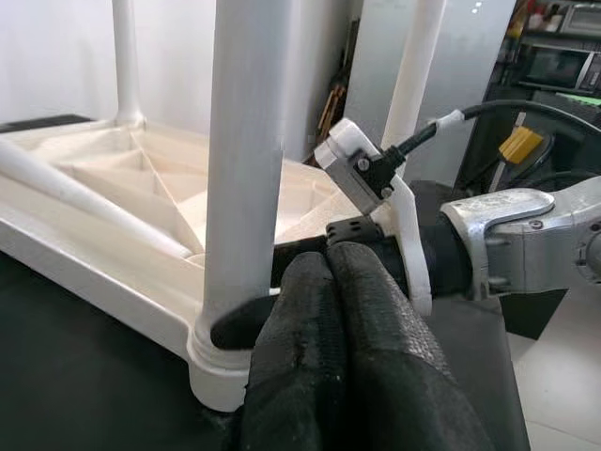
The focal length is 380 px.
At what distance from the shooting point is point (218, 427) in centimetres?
20.8

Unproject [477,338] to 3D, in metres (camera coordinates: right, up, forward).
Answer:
(0.141, -0.091, 0.310)

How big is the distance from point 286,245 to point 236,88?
9.6 cm

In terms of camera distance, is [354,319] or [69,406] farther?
[69,406]

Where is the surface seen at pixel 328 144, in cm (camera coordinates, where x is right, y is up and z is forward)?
(1.3, 4.2, 19.6)

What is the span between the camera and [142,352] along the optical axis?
0.246 m

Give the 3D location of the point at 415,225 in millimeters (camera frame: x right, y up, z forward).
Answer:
(59, 0, 203)

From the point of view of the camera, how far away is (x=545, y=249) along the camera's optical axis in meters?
0.206

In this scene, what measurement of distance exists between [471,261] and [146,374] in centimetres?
20.2

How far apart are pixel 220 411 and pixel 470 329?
0.706ft

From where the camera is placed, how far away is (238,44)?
0.491 ft

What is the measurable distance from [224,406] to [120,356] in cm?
8.0

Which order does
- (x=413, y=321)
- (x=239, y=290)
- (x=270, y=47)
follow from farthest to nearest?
(x=239, y=290) > (x=270, y=47) > (x=413, y=321)

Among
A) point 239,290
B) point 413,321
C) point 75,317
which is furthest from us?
point 75,317

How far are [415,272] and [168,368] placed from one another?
0.160m

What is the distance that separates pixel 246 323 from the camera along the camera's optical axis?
0.642 ft

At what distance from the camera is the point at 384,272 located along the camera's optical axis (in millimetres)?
78

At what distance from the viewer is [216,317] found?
0.668ft

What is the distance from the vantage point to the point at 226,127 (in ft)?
0.539

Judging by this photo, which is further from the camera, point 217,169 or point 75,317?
point 75,317

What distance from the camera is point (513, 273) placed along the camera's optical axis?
0.699ft

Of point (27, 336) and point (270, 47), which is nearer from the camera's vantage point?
point (270, 47)

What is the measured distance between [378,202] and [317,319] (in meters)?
0.144
